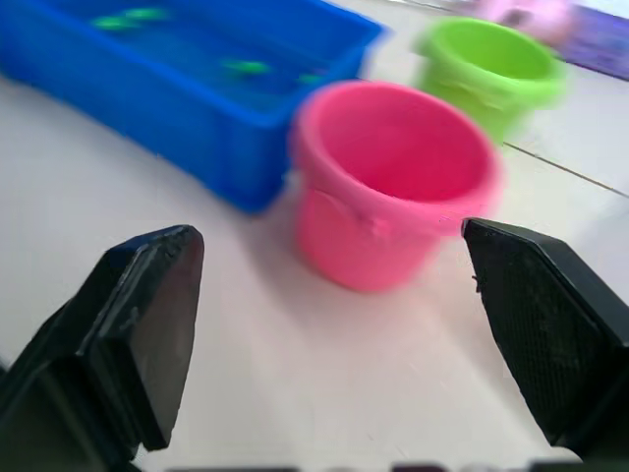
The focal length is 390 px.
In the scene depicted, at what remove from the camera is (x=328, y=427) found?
0.194 m

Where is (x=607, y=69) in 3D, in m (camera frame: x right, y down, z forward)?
(0.446, -0.248, 0.578)

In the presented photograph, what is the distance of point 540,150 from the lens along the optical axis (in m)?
0.400

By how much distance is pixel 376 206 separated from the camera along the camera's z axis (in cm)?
18.2

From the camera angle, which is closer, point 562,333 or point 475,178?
point 562,333

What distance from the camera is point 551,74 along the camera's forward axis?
0.314 m

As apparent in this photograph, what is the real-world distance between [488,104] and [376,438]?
9.84 inches

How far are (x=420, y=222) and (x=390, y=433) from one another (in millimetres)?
108

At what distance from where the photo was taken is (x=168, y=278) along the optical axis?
2.82 inches

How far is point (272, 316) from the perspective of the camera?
0.750 feet

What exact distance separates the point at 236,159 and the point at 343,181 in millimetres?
95

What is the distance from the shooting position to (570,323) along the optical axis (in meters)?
0.061

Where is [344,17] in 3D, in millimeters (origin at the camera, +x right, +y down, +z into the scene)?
(27, -193, 343)

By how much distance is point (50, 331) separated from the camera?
2.24 inches

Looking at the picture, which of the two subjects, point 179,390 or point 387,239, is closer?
point 179,390

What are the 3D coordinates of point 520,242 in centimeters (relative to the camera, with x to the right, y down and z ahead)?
(4.0, 0.2, 7.4)

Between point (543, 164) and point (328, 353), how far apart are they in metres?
0.310

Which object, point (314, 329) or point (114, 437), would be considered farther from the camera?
point (314, 329)

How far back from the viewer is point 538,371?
0.227ft

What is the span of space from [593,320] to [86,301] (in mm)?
79

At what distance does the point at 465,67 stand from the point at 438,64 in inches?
0.82
